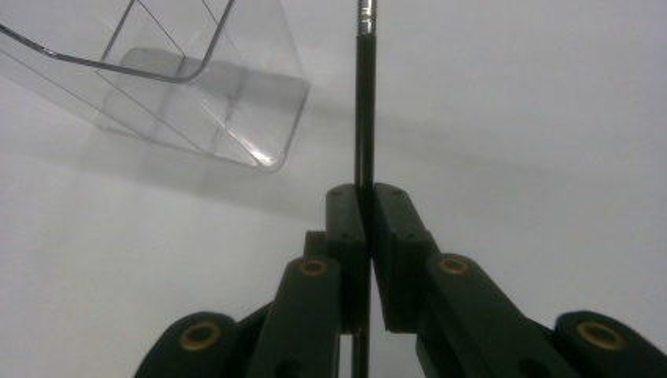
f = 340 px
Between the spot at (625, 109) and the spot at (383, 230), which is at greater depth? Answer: the spot at (625, 109)
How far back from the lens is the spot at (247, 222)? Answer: approximately 7.2 in
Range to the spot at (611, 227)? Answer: approximately 6.2 in
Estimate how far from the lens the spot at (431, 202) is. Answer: approximately 6.7 in
